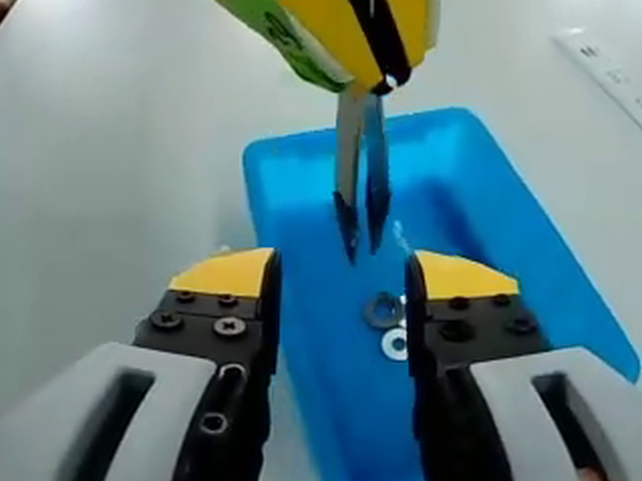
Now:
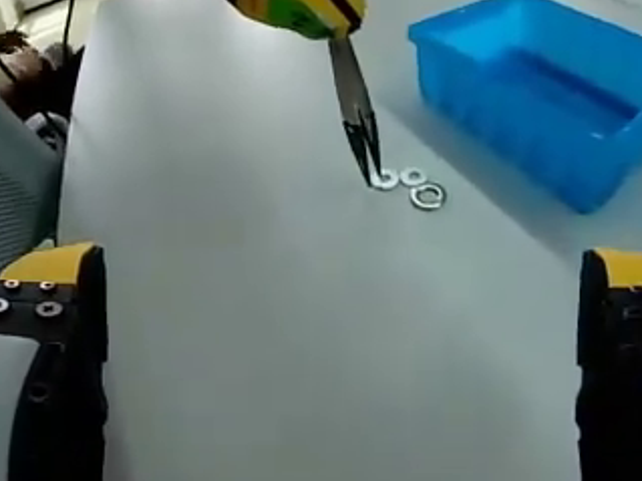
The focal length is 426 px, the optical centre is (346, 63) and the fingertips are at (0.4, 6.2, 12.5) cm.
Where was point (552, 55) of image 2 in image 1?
[478, 218]
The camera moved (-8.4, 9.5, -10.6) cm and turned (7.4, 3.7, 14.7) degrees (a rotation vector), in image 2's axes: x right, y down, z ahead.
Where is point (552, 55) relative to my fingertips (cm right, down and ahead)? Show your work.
Match in image 1: (478, 218)
Lens distortion: significant, but it mostly cancels in the depth
Corrected for the turn = (478, 218) rotated by (-7.4, -3.7, -14.7) degrees = (498, 242)
Disparity in y = 242 − 55 = 187 px
Pixels from centre = 242 − 63 = 179 px
Depth = (focal length × move down − pixels from centre × move ahead) ÷ disparity = (426 × 9.5 − 179 × (-10.6)) ÷ 187 = (4047 − (-1897.4)) ÷ 187 = 5944.4 ÷ 187 = 31.8 cm
Right of the camera ≈ 16.7 cm
Down from the camera ≈ -0.7 cm
Offset = (right, down, depth) − fingertips = (16.7, -0.7, 31.8) − (0.4, 6.2, 12.5) = (16.3, -6.9, 19.3) cm
Is that point where the fingertips would close? no
